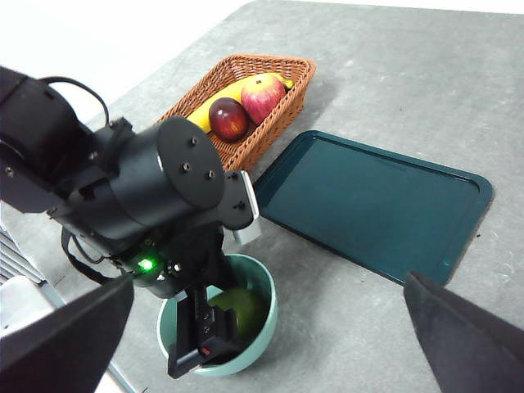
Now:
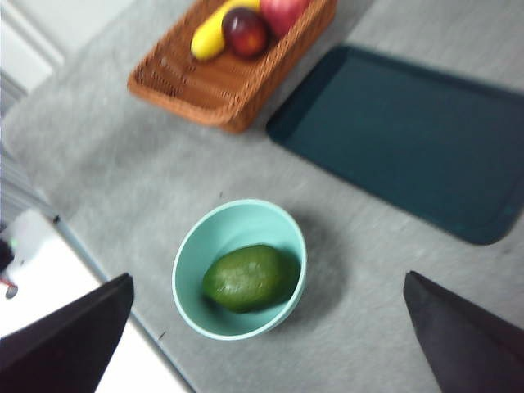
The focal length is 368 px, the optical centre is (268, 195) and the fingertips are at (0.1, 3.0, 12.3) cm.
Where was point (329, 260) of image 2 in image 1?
[300, 312]
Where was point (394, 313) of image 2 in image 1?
[357, 356]
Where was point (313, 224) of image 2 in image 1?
[287, 279]
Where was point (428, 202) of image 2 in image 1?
[382, 258]
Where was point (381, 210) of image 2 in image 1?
[343, 266]
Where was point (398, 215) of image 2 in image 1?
[358, 270]
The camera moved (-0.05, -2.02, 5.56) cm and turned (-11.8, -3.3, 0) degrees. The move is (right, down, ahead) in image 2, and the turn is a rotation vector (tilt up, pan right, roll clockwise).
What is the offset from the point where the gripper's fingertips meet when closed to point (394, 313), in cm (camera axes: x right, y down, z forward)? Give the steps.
Match in image 1: (357, 356)
Lens distortion: small
Without the rotation = (357, 356) rotated by (11.8, 3.3, 0) degrees = (373, 274)
Parallax in y = 274 - 313 = -39 px
Pixels from centre = 274 - 195 = 79 px
Depth = (focal length * move down - pixels from centre * move ahead) / parallax = (368 * (-2.02) - 79 * 5.56) / (-39) = (-743.36 - 439.24) / (-39) = -1182.6 / (-39) = 30.3 cm
Right of the camera = (x - centre x) * depth / focal length = (394 - 268) * 30.3 / 368 = 10.4 cm
Down from the camera = (y - centre y) * depth / focal length = (313 - 195) * 30.3 / 368 = 9.7 cm
From the fingertips = (right, down, depth) - fingertips = (10.4, 9.7, 30.3) - (0.1, 3.0, 12.3) = (10.3, 6.7, 18.0) cm
Between the fingers? no
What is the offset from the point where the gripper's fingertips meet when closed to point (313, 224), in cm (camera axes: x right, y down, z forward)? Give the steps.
Match in image 1: (287, 279)
Lens distortion: small
Without the rotation = (287, 279) rotated by (11.8, 3.3, 0) degrees = (308, 202)
Parallax in y = 202 - 224 = -22 px
Pixels from centre = 202 - 195 = 7 px
Depth = (focal length * move down - pixels from centre * move ahead) / parallax = (368 * (-2.02) - 7 * 5.56) / (-22) = (-743.36 - 38.92) / (-22) = -782.28 / (-22) = 35.6 cm
Right of the camera = (x - centre x) * depth / focal length = (313 - 268) * 35.6 / 368 = 4.4 cm
Down from the camera = (y - centre y) * depth / focal length = (224 - 195) * 35.6 / 368 = 2.8 cm
From the fingertips = (right, down, depth) - fingertips = (4.4, 2.8, 35.6) - (0.1, 3.0, 12.3) = (4.3, -0.2, 23.3) cm
Between the fingers? no
